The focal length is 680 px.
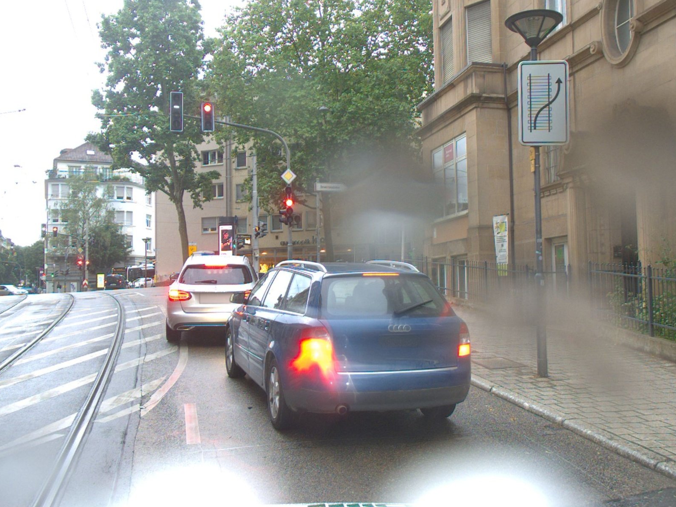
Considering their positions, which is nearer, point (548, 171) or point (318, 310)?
point (318, 310)

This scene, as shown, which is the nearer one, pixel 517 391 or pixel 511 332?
pixel 517 391

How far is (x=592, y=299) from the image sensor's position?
568 inches

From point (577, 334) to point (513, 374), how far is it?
3872mm

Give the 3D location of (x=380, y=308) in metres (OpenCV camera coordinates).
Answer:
(0.35, 0.43, 5.62)

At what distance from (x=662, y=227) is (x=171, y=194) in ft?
147

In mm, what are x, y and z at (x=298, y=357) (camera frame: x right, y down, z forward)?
(-319, 793, 5488)

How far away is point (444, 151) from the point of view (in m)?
20.6

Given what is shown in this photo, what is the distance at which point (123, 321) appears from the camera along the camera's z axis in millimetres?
16012

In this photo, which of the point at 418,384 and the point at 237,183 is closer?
the point at 418,384

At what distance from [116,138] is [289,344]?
46.7m

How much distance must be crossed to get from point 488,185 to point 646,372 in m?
10.3

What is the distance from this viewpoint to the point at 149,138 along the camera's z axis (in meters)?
54.6

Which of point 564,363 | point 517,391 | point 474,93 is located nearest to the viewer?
point 517,391

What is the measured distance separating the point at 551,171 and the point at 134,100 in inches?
1587

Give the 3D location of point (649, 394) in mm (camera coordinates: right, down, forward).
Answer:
(3256, 1408, 7218)

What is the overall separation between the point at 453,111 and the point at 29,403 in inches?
587

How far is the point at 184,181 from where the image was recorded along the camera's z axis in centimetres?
5237

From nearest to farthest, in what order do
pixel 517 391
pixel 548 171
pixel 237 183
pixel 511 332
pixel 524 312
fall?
pixel 517 391 < pixel 511 332 < pixel 524 312 < pixel 548 171 < pixel 237 183

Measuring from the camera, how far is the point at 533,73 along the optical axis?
8529 mm

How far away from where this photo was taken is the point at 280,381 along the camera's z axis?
6.07 metres

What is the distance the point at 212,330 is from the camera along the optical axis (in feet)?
37.3

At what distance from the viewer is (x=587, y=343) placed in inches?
426
